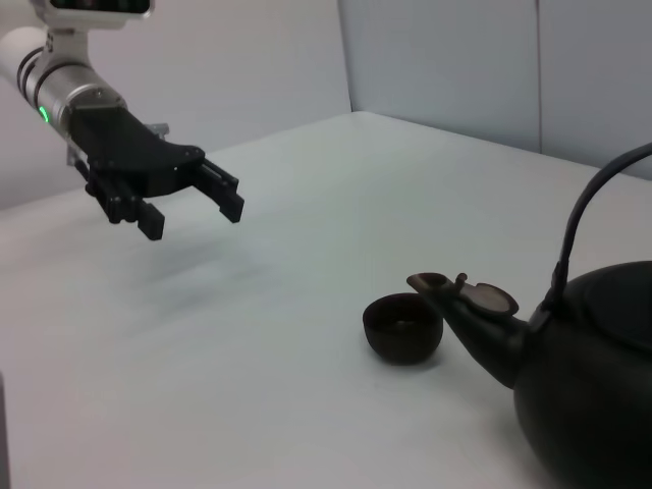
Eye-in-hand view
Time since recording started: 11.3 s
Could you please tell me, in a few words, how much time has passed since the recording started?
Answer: 11.3 s
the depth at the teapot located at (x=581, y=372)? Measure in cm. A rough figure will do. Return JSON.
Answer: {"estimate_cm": 26}
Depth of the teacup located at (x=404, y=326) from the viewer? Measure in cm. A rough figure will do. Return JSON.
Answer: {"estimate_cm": 40}
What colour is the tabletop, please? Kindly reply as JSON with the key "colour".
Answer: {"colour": "white"}
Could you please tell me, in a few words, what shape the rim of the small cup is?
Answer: Round
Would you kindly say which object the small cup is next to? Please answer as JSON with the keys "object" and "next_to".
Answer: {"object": "small cup", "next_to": "teapot"}
